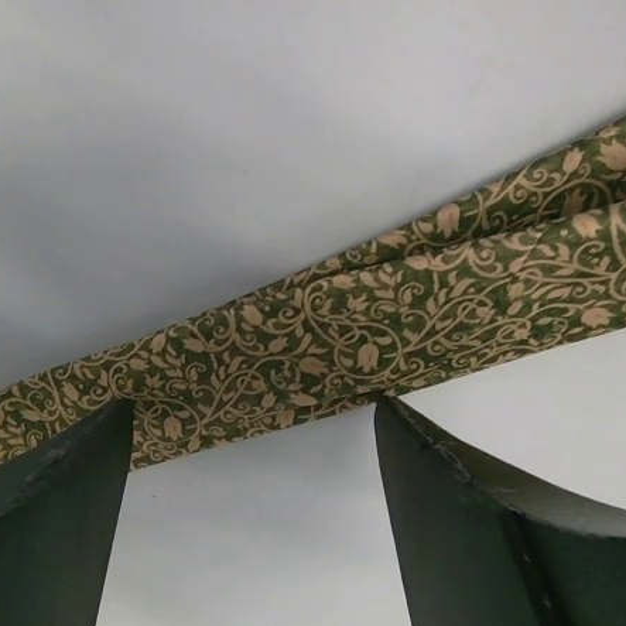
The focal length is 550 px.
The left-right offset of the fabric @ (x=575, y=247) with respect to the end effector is 0.072 m to the right.
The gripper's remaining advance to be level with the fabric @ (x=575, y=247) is 0.008 m.
